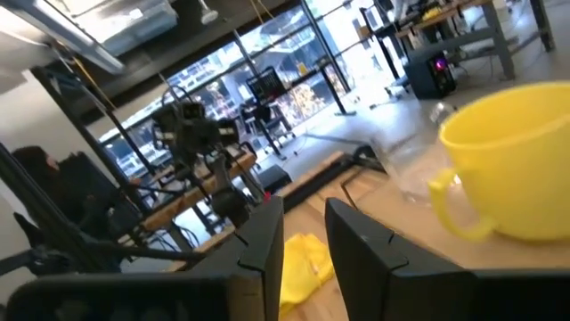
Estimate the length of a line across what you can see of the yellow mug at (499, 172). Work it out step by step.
Actual size ≈ 11.0 cm
Endpoints: (499, 92), (499, 232)
Size in the image = 232 − 92 = 140 px
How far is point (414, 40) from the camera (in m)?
3.677
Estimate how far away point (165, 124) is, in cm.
58.9
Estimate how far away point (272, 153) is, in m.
5.237
